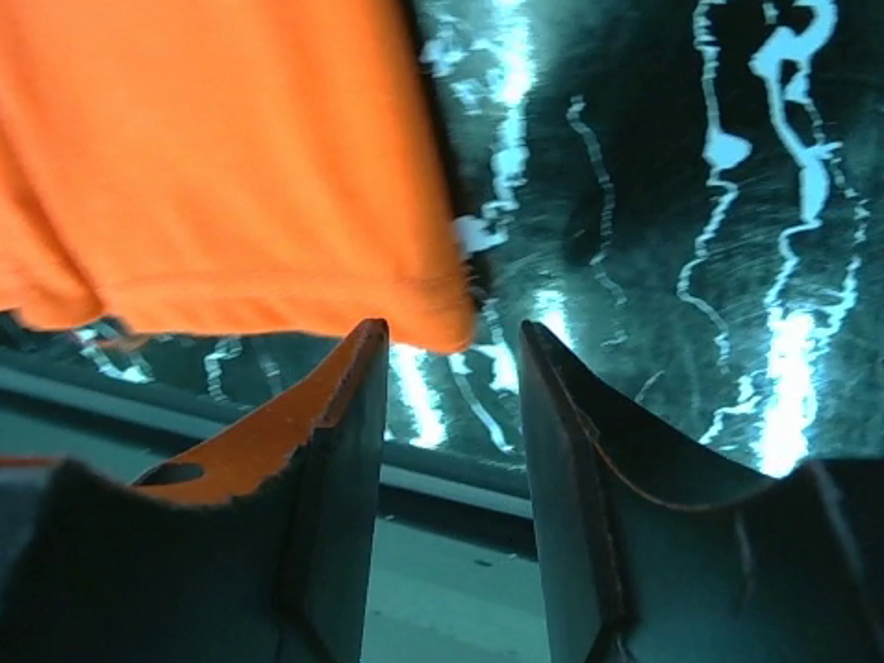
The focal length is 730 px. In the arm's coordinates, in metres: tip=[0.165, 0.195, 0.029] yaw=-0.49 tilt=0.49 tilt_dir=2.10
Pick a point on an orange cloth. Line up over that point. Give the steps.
Orange cloth: at (145, 112)
Spot straight below the gripper: (489, 282)
Offset right in the image ≈ -0.078 m
Offset up in the image ≈ 0.033 m
Image right, in the arm's axes = (cos(yaw), sin(yaw)) = (cos(-0.49), sin(-0.49)) = (0.882, -0.471)
Image up, in the arm's axes = (-sin(yaw), cos(yaw)) = (0.471, 0.882)
Move = offset right × image right + offset up × image up = -0.078 × (0.882, -0.471) + 0.033 × (0.471, 0.882) = (-0.053, 0.066) m
New position = tip + move = (0.165, 0.195) + (-0.053, 0.066) = (0.112, 0.261) m
Length of the move = √((-0.053)² + 0.066²) = 0.085 m
Already lined up (within 0.02 m)? 0.085 ≥ 0.02, so no
